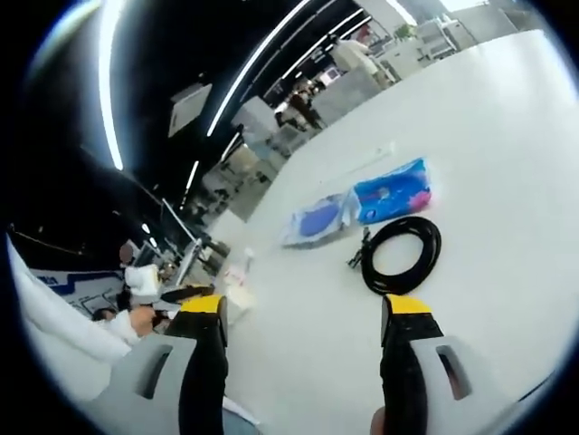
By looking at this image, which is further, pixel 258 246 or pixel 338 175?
pixel 258 246

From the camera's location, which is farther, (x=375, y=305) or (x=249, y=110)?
(x=249, y=110)

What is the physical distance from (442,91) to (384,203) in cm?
42.0

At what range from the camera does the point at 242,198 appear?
16.717 ft

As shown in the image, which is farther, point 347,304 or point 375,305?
point 347,304

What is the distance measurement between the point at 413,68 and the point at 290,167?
2.665 metres

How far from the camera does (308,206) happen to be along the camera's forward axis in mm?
489

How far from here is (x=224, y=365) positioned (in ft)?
0.217

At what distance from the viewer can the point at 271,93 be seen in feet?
10.679

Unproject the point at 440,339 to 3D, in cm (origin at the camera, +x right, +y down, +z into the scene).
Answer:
(6.0, 5.4, 5.1)

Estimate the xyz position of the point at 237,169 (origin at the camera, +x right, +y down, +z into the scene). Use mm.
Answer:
(-1753, -1194, 5054)

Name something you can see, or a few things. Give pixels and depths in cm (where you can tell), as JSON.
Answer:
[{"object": "cable", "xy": [398, 254]}, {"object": "blue packet", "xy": [391, 193], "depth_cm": 28.1}, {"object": "disc bag", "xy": [317, 220], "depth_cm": 40.9}]

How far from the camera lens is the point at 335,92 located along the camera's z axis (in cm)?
101.7

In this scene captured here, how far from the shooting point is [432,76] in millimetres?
439

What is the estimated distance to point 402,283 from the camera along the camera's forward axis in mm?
176

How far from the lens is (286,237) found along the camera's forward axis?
1.530 ft

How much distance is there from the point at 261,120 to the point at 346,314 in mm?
5368

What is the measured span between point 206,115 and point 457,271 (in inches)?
199.64
